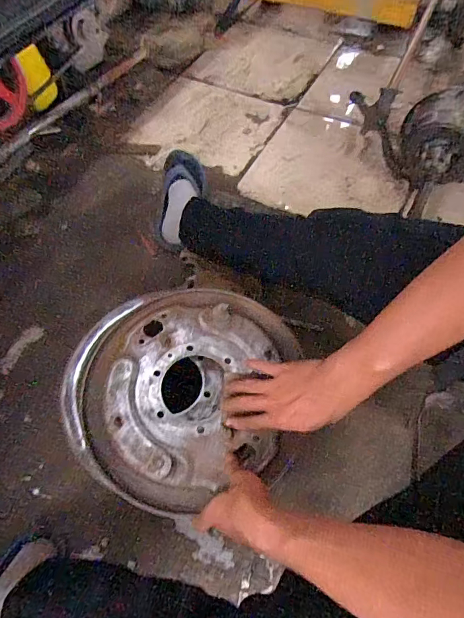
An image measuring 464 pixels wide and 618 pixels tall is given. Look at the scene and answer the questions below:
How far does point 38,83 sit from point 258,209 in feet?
2.018

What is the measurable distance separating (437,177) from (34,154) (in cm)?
95.4

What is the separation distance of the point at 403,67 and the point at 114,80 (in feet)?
2.901

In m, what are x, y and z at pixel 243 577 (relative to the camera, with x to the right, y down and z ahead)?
(0.017, 0.403, 0.600)

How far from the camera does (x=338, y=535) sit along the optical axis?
1.029 ft

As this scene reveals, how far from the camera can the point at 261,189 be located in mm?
1019

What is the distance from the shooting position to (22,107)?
92.7 cm

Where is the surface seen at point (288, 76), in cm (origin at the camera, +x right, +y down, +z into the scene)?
(18.1, -74.2, 127.7)

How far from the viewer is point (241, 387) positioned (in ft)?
1.637

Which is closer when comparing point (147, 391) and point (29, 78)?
point (147, 391)

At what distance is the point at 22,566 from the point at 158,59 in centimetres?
138.2

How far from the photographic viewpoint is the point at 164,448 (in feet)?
1.652

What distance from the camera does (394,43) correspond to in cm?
138.1

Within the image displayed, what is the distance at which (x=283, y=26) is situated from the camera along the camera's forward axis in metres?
1.385

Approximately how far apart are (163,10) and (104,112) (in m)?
0.545

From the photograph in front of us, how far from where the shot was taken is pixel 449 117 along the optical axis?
0.831 meters

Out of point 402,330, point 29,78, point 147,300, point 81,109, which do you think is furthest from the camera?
point 81,109

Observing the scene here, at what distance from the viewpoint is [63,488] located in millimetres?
667

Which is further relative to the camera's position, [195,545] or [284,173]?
[284,173]

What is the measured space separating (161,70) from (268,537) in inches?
53.66

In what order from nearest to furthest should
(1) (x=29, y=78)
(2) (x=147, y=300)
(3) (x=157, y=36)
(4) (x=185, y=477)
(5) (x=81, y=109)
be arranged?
(4) (x=185, y=477)
(2) (x=147, y=300)
(1) (x=29, y=78)
(5) (x=81, y=109)
(3) (x=157, y=36)

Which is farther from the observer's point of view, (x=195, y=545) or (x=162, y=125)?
(x=162, y=125)

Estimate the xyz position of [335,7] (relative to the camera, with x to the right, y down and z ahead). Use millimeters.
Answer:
(336, -979, 1296)
